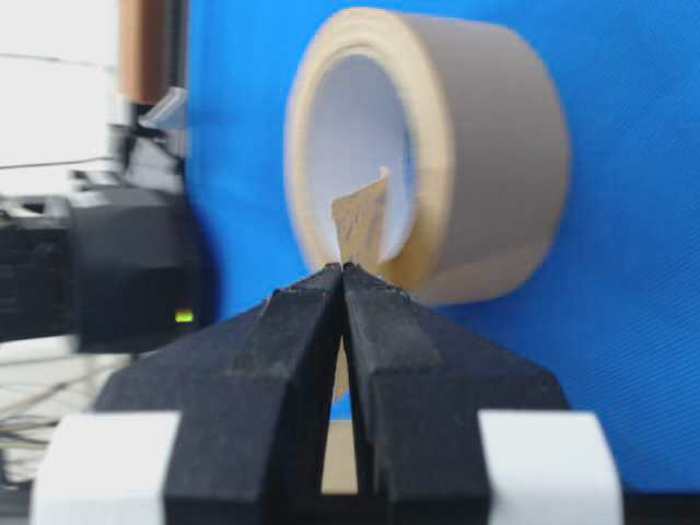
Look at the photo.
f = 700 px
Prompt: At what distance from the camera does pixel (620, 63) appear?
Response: 201 millimeters

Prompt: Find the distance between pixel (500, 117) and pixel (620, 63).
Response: 37 millimeters

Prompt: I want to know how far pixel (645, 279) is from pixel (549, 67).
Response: 75 millimeters

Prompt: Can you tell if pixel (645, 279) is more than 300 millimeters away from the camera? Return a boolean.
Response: False

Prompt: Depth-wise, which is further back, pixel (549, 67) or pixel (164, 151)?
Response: Pixel (164, 151)

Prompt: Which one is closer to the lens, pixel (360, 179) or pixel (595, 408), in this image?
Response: Pixel (595, 408)

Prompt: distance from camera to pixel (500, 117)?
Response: 210 millimeters

